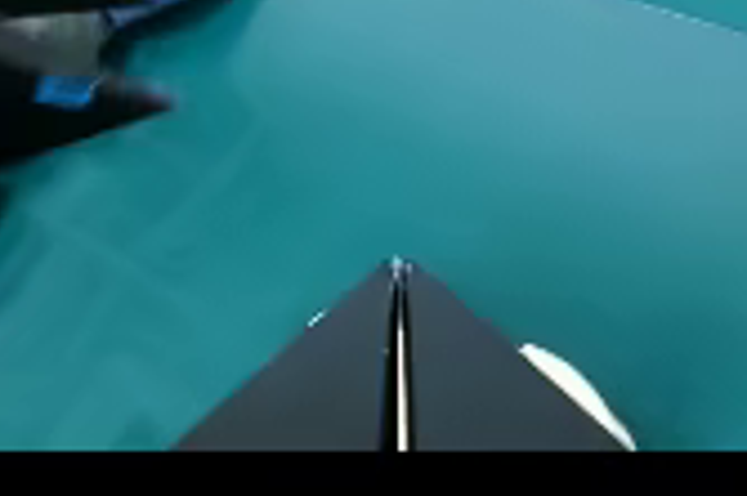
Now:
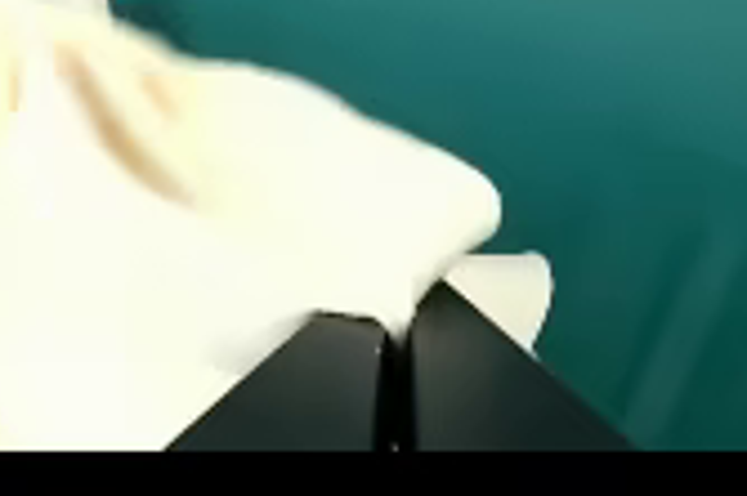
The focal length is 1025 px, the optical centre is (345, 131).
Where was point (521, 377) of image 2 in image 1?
on the gripper
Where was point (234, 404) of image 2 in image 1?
on the gripper
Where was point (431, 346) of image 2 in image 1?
on the gripper
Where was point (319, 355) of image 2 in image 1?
on the gripper
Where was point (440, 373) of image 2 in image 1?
on the gripper
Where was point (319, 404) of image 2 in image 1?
on the gripper
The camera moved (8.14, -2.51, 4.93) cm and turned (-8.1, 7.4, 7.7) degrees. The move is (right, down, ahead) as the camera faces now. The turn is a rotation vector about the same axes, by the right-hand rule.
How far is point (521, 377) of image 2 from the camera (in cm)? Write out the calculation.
In image 1: it moves with the camera, so can't triangulate
Estimated depth ≈ 12.1 cm
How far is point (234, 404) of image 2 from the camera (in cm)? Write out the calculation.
In image 1: it moves with the camera, so can't triangulate
Estimated depth ≈ 11.5 cm
